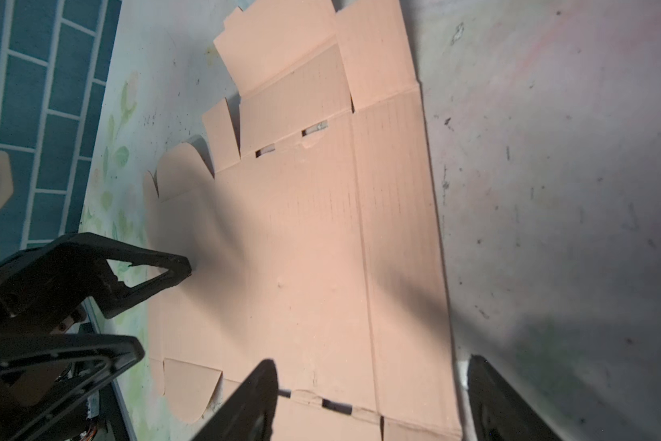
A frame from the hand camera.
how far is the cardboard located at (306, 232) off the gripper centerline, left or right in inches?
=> left: 1.4 in
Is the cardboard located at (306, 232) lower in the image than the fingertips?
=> no
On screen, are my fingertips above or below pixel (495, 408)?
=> above
